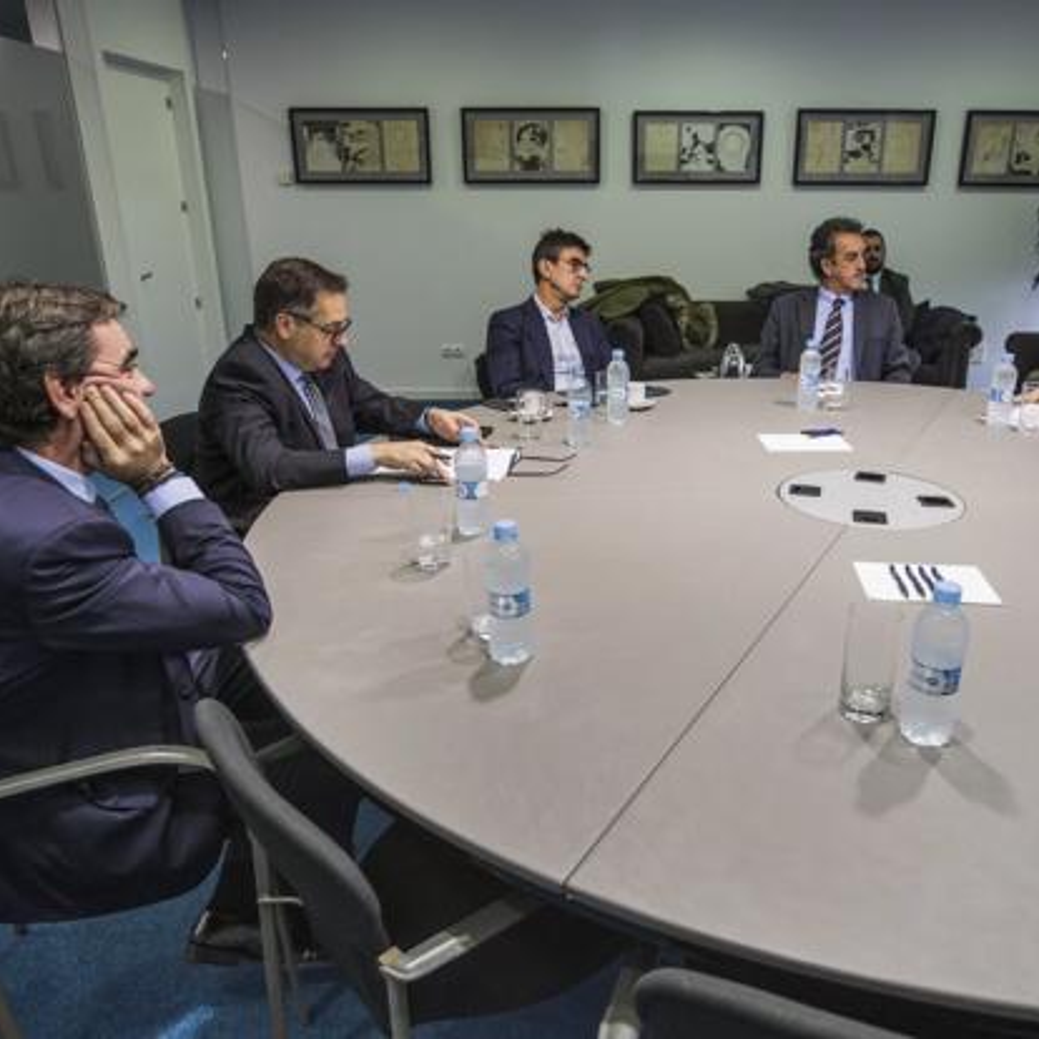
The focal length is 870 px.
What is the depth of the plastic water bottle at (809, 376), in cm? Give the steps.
Endpoints: (811, 341), (806, 411)
True size ≈ 25.0 cm
Size in the image = √((811 - 806)² + (411 - 341)²) = 70 px
Distance = focal length · true size / size in the image = 870 · 25.0 / 70 = 310.7 cm
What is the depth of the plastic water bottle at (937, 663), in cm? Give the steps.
Endpoints: (945, 578), (920, 747)
True size ≈ 24.2 cm
Size in the image = √((945 - 920)² + (747 - 578)²) = 171 px
Distance = focal length · true size / size in the image = 870 · 24.2 / 171 = 123.1 cm
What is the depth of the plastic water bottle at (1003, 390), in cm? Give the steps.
Endpoints: (1007, 354), (997, 426)
True size ≈ 24.4 cm
Size in the image = √((1007 - 997)² + (426 - 354)²) = 73 px
Distance = focal length · true size / size in the image = 870 · 24.4 / 73 = 290.8 cm
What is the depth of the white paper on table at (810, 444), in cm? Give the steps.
Endpoints: (759, 443), (849, 443)
True size ≈ 27.9 cm
Size in the image = 849 - 759 = 90 px
Distance = focal length · true size / size in the image = 870 · 27.9 / 90 = 269.7 cm
